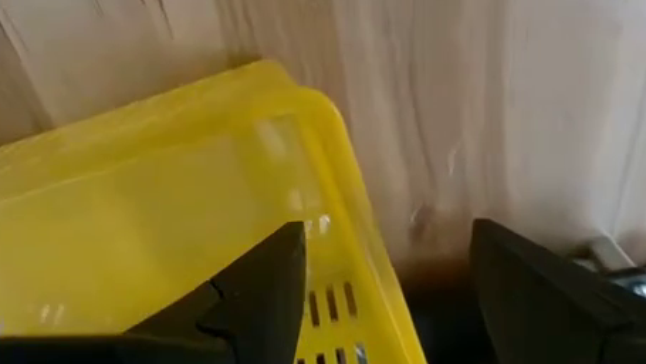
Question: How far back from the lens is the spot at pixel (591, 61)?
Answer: I'd say 6 in.

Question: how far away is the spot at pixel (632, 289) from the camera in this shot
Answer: Approximately 7 in.

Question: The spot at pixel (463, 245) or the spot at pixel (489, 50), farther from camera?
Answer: The spot at pixel (463, 245), I'd say.

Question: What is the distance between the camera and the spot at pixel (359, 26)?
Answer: The spot at pixel (359, 26) sits about 5 in away.

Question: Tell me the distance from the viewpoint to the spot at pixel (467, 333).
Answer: It's about 7 in away.

